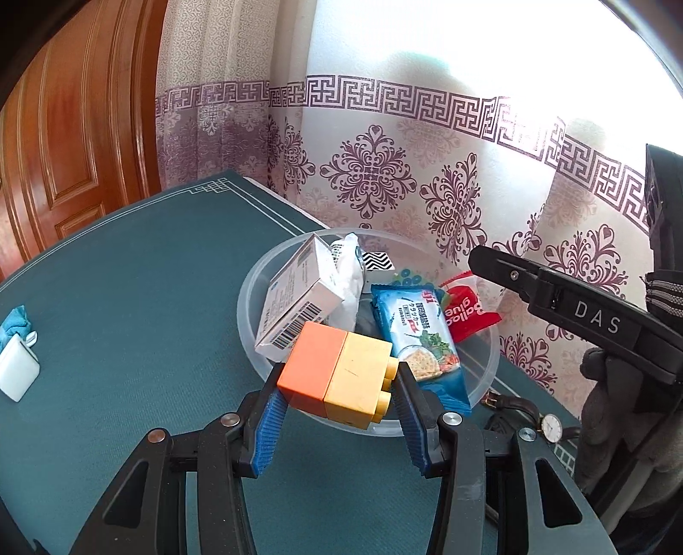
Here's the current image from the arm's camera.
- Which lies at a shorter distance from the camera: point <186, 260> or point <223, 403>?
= point <223, 403>
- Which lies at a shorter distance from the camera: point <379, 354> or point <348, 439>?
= point <379, 354>
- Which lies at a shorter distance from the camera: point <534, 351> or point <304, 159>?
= point <534, 351>
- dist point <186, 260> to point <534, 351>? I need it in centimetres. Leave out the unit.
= 44.2
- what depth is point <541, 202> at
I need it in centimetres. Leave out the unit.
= 17.7
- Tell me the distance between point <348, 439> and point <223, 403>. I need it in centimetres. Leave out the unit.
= 9.2
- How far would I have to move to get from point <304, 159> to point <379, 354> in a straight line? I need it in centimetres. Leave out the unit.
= 34.0
